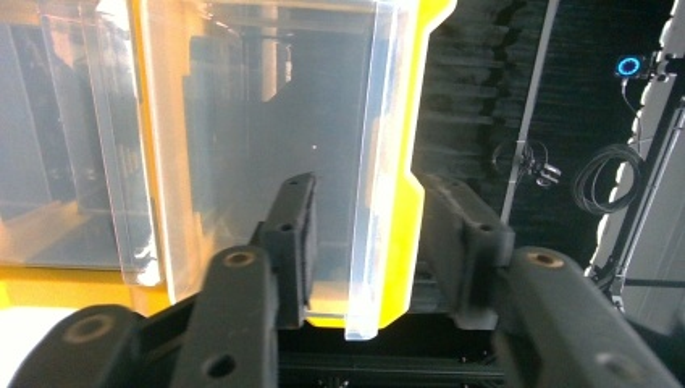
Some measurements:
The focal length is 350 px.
depth to the spot at pixel (x=556, y=223): 7.0 ft
farther from camera (the spot at pixel (x=551, y=222) vs the spot at pixel (x=37, y=210)): the spot at pixel (x=551, y=222)
the spot at pixel (x=398, y=189) z-depth: 0.4 ft
farther one between the spot at pixel (x=512, y=202) and the spot at pixel (x=63, y=94): the spot at pixel (x=512, y=202)
the spot at pixel (x=571, y=78) depth from viewpoint: 6.2 ft
direct distance the spot at pixel (x=398, y=189)–the spot at pixel (x=556, y=223): 7.8 ft
straight-line distance the spot at pixel (x=551, y=222) to the spot at pixel (x=512, y=202): 1.0 ft
